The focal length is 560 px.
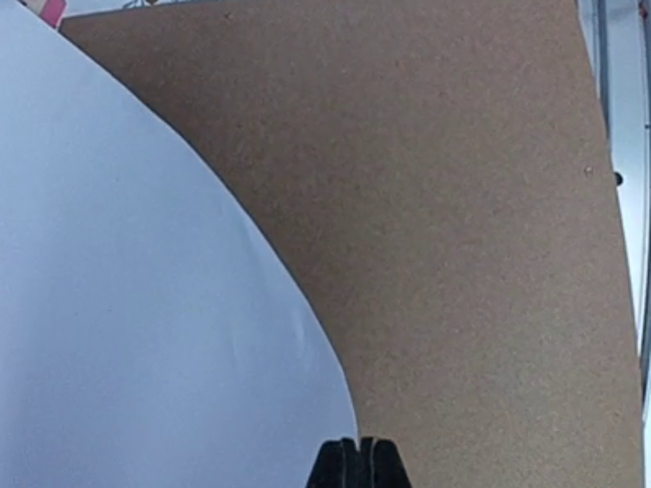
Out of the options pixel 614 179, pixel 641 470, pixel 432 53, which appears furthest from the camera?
pixel 432 53

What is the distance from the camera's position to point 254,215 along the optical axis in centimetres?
25.6

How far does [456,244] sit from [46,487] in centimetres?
21.6

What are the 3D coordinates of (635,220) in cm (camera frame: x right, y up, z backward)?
(14.9, 0.9, -24.1)

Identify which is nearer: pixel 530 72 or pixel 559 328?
pixel 559 328

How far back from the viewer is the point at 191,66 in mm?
277

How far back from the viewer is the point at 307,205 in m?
0.254

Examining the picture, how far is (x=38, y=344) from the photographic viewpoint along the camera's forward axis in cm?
23.2

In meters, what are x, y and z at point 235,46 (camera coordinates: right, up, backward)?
(-0.048, 0.102, -0.277)

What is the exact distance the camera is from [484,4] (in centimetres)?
27.0

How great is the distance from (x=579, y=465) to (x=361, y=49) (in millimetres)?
225

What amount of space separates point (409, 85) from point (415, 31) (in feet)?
0.107

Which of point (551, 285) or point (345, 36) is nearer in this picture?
point (551, 285)

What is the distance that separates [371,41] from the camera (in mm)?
270

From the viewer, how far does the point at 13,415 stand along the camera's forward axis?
225 millimetres

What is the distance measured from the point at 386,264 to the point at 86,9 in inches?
9.36

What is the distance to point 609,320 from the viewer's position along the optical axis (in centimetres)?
22.9

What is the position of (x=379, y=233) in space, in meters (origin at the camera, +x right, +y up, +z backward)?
(0.024, 0.005, -0.248)

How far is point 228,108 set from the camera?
0.882 feet

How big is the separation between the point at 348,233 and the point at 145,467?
135 mm

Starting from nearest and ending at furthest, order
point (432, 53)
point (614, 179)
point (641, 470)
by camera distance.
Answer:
point (641, 470) → point (614, 179) → point (432, 53)

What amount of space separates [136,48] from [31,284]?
13.8cm
